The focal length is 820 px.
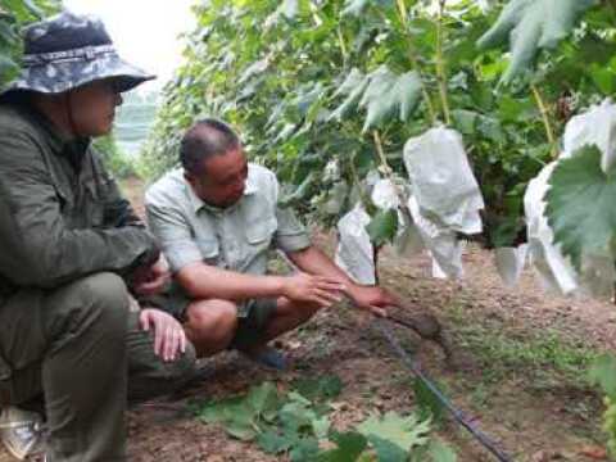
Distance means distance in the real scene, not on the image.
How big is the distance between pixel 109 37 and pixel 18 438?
1084 millimetres

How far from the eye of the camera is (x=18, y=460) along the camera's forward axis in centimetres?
218

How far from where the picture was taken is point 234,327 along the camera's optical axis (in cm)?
257

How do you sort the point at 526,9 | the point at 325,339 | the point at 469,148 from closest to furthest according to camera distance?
the point at 526,9
the point at 469,148
the point at 325,339

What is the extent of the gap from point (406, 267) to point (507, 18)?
11.2 feet

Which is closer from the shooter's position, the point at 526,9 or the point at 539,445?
the point at 526,9

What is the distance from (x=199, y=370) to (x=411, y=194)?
41.4 inches

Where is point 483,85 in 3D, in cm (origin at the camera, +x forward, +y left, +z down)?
(220, -47, -39)

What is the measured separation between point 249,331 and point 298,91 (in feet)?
2.75

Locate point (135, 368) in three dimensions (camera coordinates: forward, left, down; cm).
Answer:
(231, 49, 39)

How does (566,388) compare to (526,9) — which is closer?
(526,9)

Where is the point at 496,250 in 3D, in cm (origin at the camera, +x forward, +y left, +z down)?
(210, -48, 5)

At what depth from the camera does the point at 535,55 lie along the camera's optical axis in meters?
1.21

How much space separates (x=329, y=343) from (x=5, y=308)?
1.34 m

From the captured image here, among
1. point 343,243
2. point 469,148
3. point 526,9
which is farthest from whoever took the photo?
point 343,243

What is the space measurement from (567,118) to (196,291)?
3.91 feet

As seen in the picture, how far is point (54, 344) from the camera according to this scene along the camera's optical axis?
1.96 meters

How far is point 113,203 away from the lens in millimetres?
2466

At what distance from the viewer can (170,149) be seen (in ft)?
23.8

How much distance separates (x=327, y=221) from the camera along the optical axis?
3056 mm

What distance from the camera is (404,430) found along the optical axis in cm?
191

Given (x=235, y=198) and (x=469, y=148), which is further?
(x=235, y=198)

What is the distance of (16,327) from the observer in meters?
1.96
